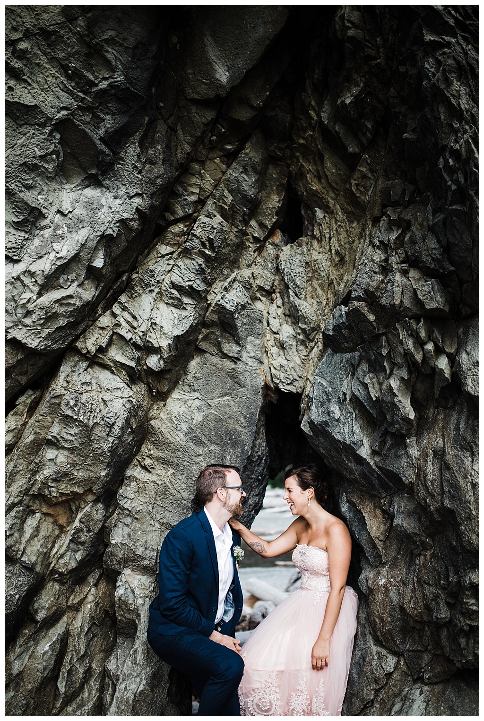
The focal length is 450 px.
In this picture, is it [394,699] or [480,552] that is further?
[394,699]

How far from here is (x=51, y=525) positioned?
3.52 m

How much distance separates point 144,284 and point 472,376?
8.53 ft

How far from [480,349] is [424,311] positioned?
1.51 feet

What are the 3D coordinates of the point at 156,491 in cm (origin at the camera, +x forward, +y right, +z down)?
(373, -70, 107)

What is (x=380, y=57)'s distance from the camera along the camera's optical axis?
11.2ft

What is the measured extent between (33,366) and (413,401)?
9.24 ft

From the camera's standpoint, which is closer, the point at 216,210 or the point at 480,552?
the point at 480,552

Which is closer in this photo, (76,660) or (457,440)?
(457,440)

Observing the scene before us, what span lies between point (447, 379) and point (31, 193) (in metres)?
3.18

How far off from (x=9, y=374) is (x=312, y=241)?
2789 millimetres

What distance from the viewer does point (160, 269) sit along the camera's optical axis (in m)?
3.90

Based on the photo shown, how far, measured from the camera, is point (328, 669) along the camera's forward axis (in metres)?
3.16

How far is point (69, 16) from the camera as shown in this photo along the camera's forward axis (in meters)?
3.17

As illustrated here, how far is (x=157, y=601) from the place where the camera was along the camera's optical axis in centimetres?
330

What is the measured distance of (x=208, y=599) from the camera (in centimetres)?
324

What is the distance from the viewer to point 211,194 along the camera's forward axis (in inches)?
158

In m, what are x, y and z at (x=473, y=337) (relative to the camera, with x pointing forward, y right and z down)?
(2.81, 1.43, -0.14)

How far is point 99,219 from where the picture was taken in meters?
3.49

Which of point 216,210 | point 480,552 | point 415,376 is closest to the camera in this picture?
point 480,552

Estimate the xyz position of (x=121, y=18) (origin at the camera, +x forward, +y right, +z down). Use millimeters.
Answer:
(3252, -861, -2447)

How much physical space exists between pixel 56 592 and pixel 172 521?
1.00m

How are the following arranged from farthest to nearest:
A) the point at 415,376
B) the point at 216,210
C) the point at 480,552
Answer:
1. the point at 216,210
2. the point at 415,376
3. the point at 480,552
